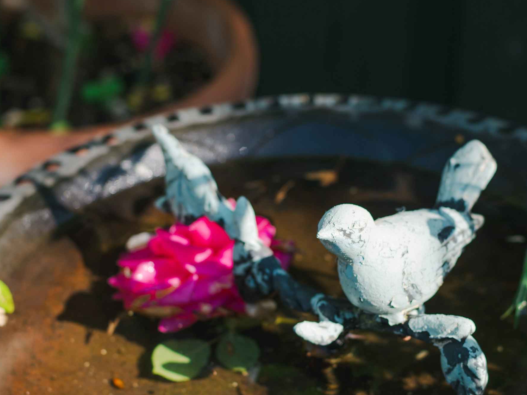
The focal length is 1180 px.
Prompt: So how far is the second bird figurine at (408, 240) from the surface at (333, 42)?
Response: 73.1 cm

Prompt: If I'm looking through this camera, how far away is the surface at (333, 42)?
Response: 124.4 cm

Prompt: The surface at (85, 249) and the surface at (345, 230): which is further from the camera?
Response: The surface at (85, 249)

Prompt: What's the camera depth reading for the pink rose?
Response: 61.3 cm

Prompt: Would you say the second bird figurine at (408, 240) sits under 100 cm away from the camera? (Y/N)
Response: Y

